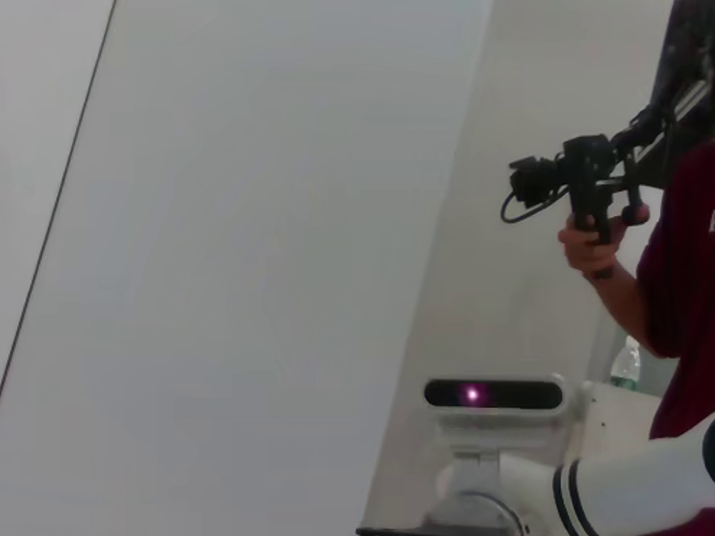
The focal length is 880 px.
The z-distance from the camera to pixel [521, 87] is 1.98 meters.
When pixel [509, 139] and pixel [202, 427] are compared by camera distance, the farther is pixel [509, 139].
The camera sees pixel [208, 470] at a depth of 0.87 meters.
